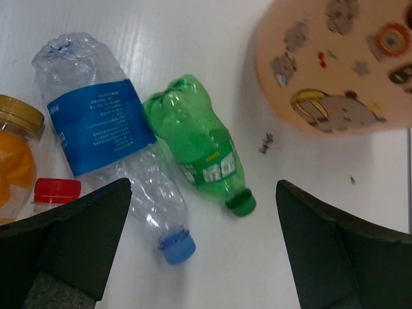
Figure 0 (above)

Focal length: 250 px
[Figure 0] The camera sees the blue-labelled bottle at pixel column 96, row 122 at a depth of 20 cm.
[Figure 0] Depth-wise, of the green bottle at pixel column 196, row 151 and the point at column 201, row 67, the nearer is the green bottle at pixel column 196, row 151.
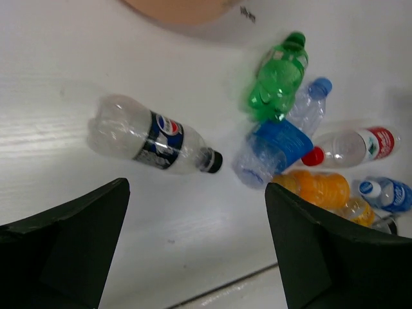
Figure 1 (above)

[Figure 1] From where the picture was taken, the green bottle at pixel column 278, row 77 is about 33 cm away.
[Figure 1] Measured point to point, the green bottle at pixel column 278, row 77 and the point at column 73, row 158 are 26 cm apart.
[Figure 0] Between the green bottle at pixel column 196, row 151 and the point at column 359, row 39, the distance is 15 cm.
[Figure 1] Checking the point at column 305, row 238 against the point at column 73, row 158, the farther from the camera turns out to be the point at column 73, row 158.
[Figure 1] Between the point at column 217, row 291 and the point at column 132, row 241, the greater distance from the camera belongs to the point at column 217, row 291.
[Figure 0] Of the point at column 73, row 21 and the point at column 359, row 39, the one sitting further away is the point at column 73, row 21.
